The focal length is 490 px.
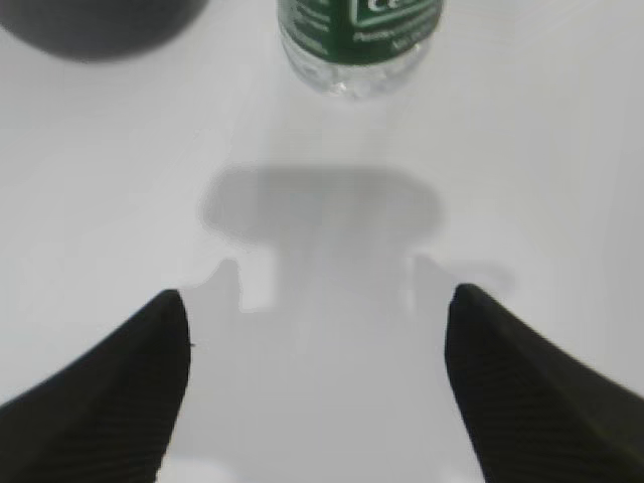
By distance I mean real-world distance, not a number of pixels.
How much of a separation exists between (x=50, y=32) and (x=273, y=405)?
6.48 inches

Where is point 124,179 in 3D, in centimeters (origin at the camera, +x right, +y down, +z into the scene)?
(-7.1, -1.6, 17.7)

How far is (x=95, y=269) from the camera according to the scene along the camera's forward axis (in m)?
0.169

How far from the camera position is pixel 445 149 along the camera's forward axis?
0.178 meters

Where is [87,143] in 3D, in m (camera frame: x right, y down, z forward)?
(-0.086, -0.029, 0.181)

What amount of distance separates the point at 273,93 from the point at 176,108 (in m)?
0.036

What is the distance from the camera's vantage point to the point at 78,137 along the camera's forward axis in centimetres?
18.2

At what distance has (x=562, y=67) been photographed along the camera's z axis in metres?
0.185

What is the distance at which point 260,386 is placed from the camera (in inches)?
6.17

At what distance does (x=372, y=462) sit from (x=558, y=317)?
2.97 inches

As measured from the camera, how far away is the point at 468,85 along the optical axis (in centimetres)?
18.4

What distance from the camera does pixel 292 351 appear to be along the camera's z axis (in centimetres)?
15.9

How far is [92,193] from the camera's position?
0.176m

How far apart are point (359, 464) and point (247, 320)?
56mm

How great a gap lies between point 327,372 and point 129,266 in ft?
0.249

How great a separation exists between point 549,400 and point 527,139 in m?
0.125

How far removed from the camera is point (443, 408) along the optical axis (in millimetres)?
155

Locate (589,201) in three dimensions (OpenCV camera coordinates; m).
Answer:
(0.091, -0.007, 0.171)
